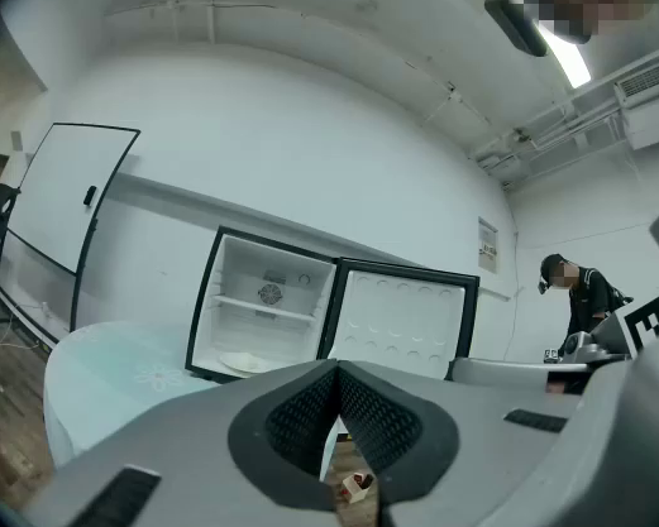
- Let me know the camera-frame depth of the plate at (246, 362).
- 0.555 metres
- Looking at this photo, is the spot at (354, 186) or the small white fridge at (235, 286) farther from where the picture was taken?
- The spot at (354, 186)
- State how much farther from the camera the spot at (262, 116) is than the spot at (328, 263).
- 0.517 metres
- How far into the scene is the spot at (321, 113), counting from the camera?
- 1.288 metres
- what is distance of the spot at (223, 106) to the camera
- 1.062 metres
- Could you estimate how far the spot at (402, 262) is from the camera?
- 1.340 metres
